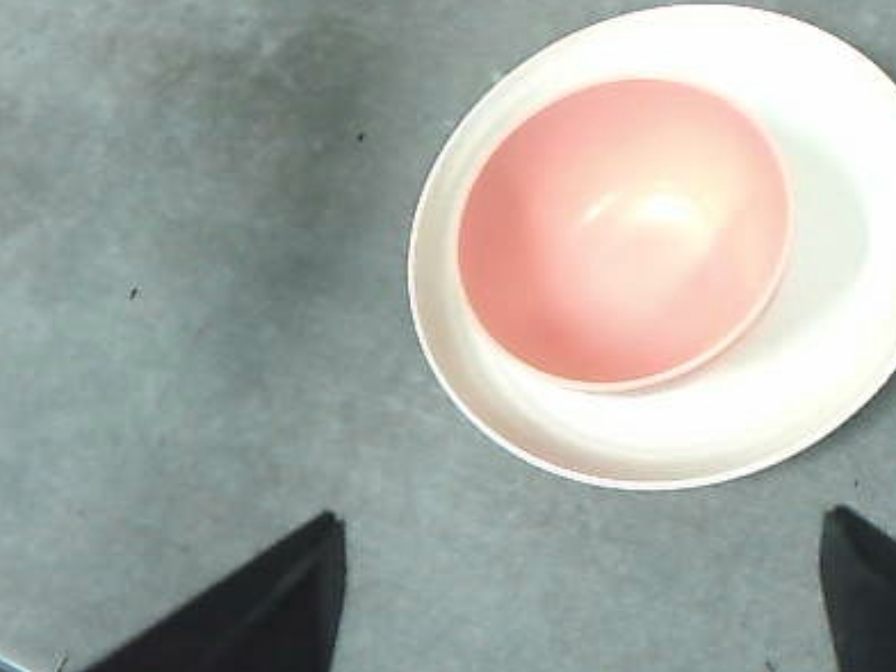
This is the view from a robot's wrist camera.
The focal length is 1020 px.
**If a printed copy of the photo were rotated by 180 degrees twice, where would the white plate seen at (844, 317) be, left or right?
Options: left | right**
right

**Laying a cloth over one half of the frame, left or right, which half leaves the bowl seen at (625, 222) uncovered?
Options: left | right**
left

